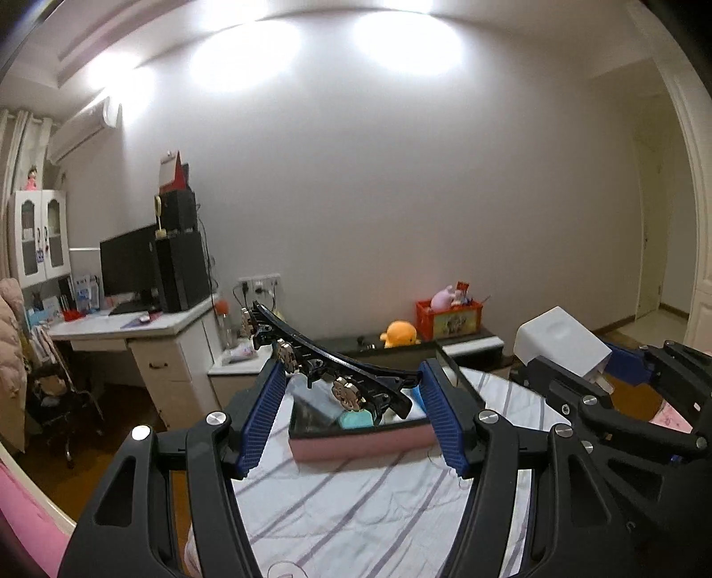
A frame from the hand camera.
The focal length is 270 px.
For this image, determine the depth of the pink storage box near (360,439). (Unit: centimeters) 32.5 centimeters
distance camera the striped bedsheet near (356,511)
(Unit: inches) 9.5 inches
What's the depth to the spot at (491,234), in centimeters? 147.4 centimeters
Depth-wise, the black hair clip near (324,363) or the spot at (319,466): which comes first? the black hair clip near (324,363)
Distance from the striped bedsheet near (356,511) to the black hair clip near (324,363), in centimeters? 25.9 centimeters
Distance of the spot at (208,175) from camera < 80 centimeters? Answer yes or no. no
